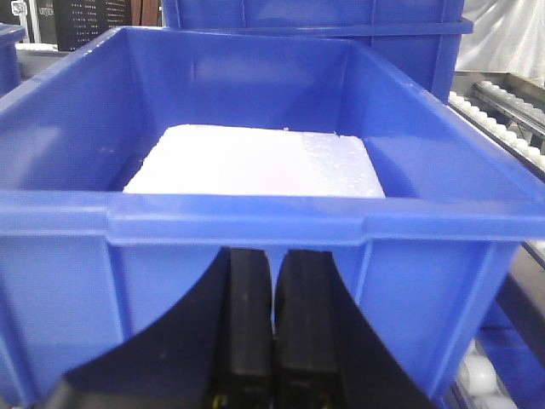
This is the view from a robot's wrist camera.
1. Is the surface at (305, 173) in excess of 700 millimeters from the lens?
No
2. Is the surface at (99, 76) set back farther from the camera than the surface at (426, 282)?
Yes
3. Under 60 millimeters from the camera, the surface at (236, 325)?
No
4. So how far away from us is the surface at (301, 152) in this picture, in millimetres? Leave out the unit.
480
